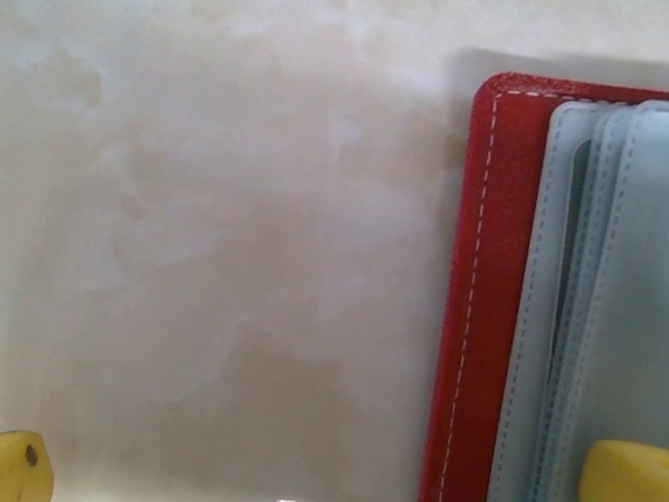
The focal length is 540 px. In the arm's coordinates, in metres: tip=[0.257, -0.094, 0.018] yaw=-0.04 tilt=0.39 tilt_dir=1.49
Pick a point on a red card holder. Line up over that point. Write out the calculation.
Red card holder: pixel (514, 104)
Spot straight below the gripper: (315, 442)
Gap right in the image ≈ 0.034 m
Gap up in the image ≈ 0.062 m
Image right, in the arm's axes = (cos(yaw), sin(yaw)) = (cos(-0.04), sin(-0.04)) = (0.999, -0.040)
Image up, in the arm's axes = (-sin(yaw), cos(yaw)) = (0.040, 0.999)
Move = gap right × image right + gap up × image up = 0.034 × (0.999, -0.040) + 0.062 × (0.040, 0.999) = (0.036, 0.061) m
Target = tip + move = (0.257, -0.094) + (0.036, 0.061) = (0.293, -0.033) m
Length of the move = √(0.036² + 0.061²) = 0.071 m
Lined up to begin with (within 0.02 m)? 0.071 ≥ 0.02, so no
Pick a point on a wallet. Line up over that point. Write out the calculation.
Wallet: pixel (602, 309)
Spot straight below the gripper: (315, 442)
Gap right in the image ≈ 0.047 m
Gap up in the image ≈ 0.028 m
Image right, in the arm's axes = (cos(yaw), sin(yaw)) = (cos(-0.04), sin(-0.04)) = (0.999, -0.040)
Image up, in the arm's axes = (-sin(yaw), cos(yaw)) = (0.040, 0.999)
Move = gap right × image right + gap up × image up = 0.047 × (0.999, -0.040) + 0.028 × (0.040, 0.999) = (0.048, 0.026) m
Target = tip + move = (0.257, -0.094) + (0.048, 0.026) = (0.305, -0.068) m
Length of the move = √(0.048² + 0.026²) = 0.055 m
Lined up to begin with (within 0.02 m)? 0.055 ≥ 0.02, so no
